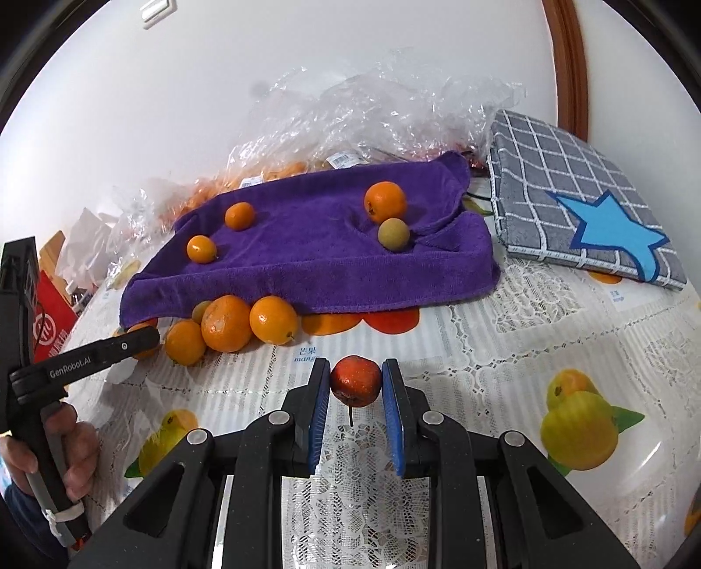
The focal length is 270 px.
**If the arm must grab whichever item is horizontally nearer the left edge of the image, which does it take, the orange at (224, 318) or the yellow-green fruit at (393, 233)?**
the orange

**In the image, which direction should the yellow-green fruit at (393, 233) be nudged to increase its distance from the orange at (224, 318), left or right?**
right

